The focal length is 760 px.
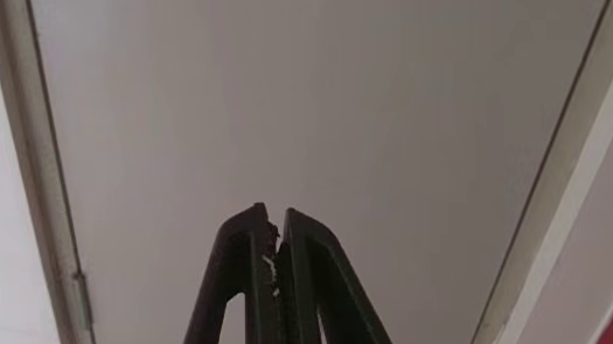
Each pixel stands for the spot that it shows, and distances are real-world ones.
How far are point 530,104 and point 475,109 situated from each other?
0.05 metres

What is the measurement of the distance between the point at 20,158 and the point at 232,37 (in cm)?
24.8

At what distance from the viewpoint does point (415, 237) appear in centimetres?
85.7

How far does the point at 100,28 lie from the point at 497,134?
1.272 feet

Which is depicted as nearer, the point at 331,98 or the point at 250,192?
the point at 331,98

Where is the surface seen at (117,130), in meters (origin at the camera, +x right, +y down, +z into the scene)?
(-0.192, -0.043, 0.757)

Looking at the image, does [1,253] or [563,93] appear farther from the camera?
[1,253]

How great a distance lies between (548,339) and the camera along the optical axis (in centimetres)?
91.7

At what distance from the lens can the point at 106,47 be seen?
2.285ft

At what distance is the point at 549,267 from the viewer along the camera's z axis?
0.85 metres

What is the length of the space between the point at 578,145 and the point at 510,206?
9.4 centimetres

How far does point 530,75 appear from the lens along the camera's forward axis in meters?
0.73

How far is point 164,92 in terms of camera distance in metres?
0.73

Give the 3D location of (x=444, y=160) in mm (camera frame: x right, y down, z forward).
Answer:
(133, -10, 787)

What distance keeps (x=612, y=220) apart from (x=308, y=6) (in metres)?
0.38

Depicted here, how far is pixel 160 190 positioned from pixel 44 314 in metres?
0.24

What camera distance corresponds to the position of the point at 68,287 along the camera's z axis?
0.90 m

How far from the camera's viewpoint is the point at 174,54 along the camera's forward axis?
0.70 meters

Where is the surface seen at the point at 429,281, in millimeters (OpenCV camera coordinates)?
(139, 128, 903)

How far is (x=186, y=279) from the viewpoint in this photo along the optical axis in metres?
0.90
